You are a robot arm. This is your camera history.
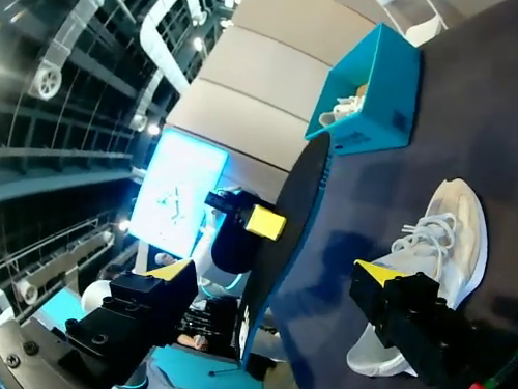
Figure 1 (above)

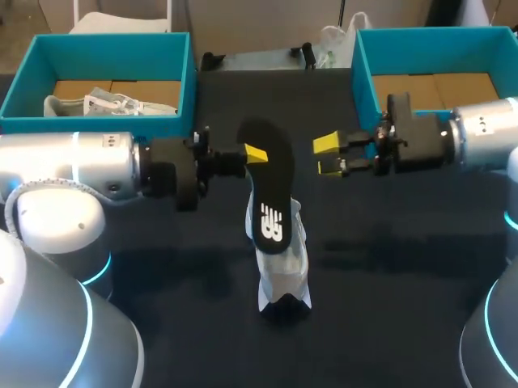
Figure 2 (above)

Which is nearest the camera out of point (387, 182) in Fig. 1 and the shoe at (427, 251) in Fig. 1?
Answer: The shoe at (427, 251) in Fig. 1
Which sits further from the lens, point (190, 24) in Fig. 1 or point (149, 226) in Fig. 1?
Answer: Point (190, 24) in Fig. 1
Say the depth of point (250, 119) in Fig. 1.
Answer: 6.8 feet
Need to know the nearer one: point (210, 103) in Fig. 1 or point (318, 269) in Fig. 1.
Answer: Point (318, 269) in Fig. 1
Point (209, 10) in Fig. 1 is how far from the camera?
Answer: 14.5 feet
